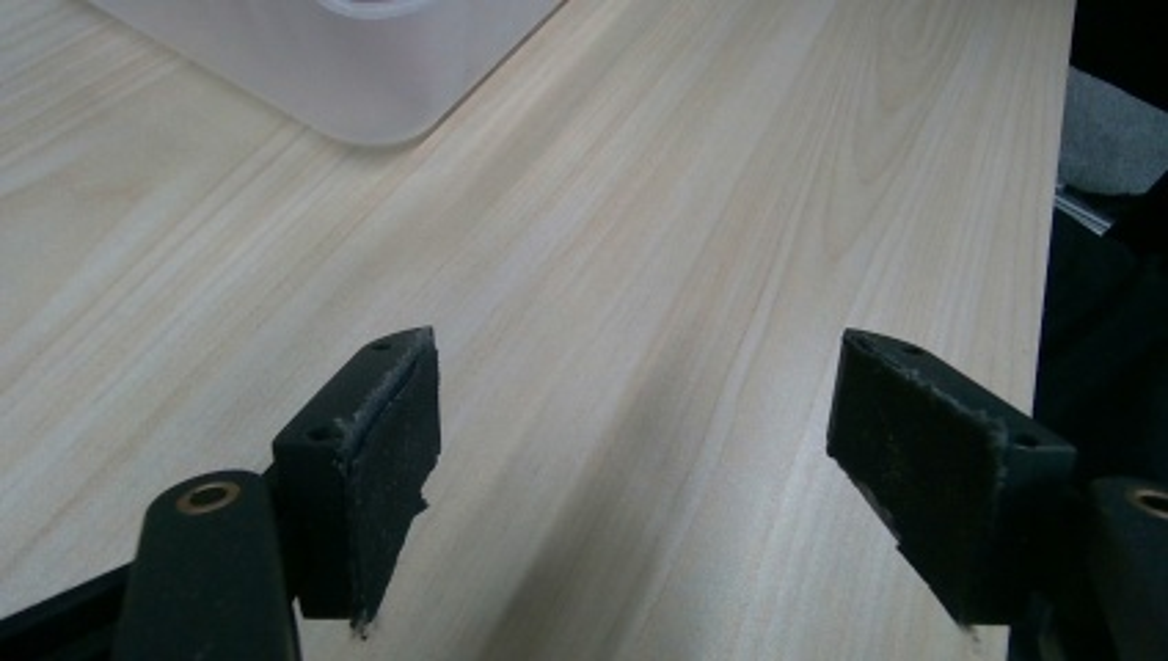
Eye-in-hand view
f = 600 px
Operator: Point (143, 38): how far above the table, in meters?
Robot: around 0.000 m
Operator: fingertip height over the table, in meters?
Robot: around 0.037 m
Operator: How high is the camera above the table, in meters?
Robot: around 0.136 m
